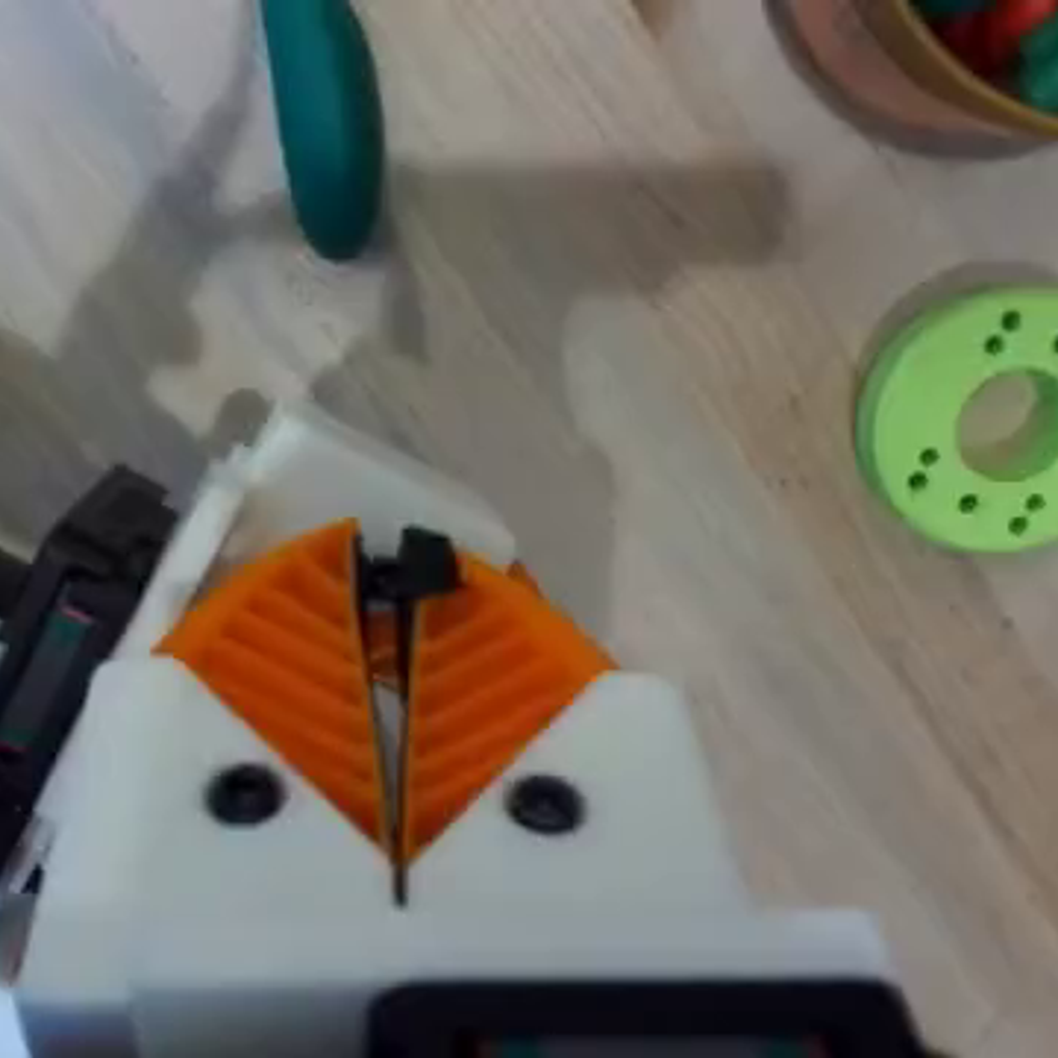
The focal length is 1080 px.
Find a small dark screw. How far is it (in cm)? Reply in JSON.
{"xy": [542, 803], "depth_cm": 13.7}
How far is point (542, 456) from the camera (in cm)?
37.6
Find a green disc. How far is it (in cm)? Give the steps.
Position in the image: (997, 501)
Endpoints: (1003, 289), (1003, 551)
Size in the image = 551 - 289 = 262 px
Real size ~ 8.6 cm
Distance from the camera = focal length * real size / size in the image = 1080 * 8.6 / 262 = 35.5 cm
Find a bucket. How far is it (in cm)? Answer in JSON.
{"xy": [894, 77], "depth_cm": 28.1}
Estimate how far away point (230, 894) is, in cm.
12.2
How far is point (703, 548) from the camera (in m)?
0.38
